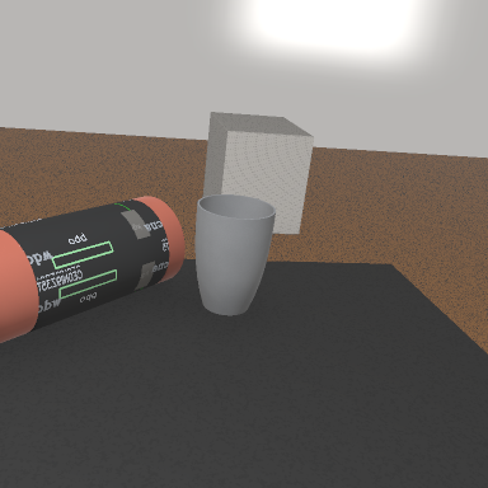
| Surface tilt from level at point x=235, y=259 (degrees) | 86 |
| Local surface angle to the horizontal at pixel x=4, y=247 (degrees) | 24 |
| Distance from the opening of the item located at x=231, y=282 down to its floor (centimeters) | 6.7 |
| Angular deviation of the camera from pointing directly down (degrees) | 69 |
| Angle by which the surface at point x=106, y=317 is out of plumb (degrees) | 90 |
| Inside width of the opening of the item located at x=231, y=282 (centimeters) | 4.7 |
